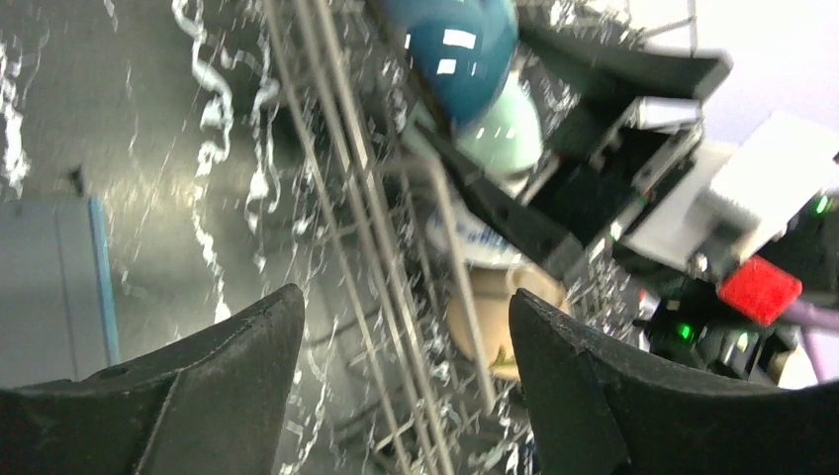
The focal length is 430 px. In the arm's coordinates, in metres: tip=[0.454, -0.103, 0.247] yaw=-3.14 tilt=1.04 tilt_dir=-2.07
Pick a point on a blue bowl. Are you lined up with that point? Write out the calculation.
Blue bowl: at (455, 34)
Going straight down, the gripper lands at: (217, 259)
Offset right in the image ~ 0.057 m
Offset up in the image ~ 0.119 m
Image right, in the arm's axes = (cos(yaw), sin(yaw)) = (cos(-3.14), sin(-3.14)) = (-1.000, -0.002)
Image up, in the arm's axes = (-sin(yaw), cos(yaw)) = (0.002, -1.000)
Move = offset right * image right + offset up * image up = 0.057 * (-1.000, -0.002) + 0.119 * (0.002, -1.000) = (-0.057, -0.119) m
Goal = tip + move = (0.454, -0.103) + (-0.057, -0.119) = (0.397, -0.222) m
Length of the move = sqrt((-0.057)**2 + (-0.119)**2) = 0.132 m
Lined up (within 0.02 m)? 0.132 >= 0.02, so no
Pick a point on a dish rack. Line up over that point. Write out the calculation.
Dish rack: at (449, 403)
Going straight down, the gripper lands at: (217, 259)
Offset right in the image ~ 0.249 m
Offset up in the image ~ -0.171 m
Image right, in the arm's axes = (cos(yaw), sin(yaw)) = (cos(-3.14), sin(-3.14)) = (-1.000, -0.002)
Image up, in the arm's axes = (-sin(yaw), cos(yaw)) = (0.002, -1.000)
Move = offset right * image right + offset up * image up = 0.249 * (-1.000, -0.002) + (-0.171) * (0.002, -1.000) = (-0.249, 0.171) m
Goal = tip + move = (0.454, -0.103) + (-0.249, 0.171) = (0.205, 0.068) m
Length of the move = sqrt((-0.249)**2 + 0.171**2) = 0.302 m
Lined up before moving (within 0.02 m)? 0.302 >= 0.02, so no
